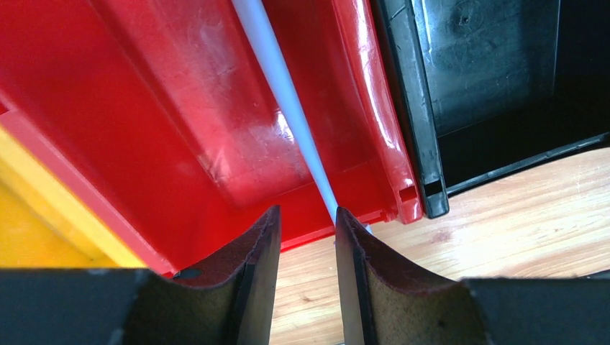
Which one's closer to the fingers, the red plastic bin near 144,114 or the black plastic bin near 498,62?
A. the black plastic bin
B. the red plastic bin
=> B. the red plastic bin
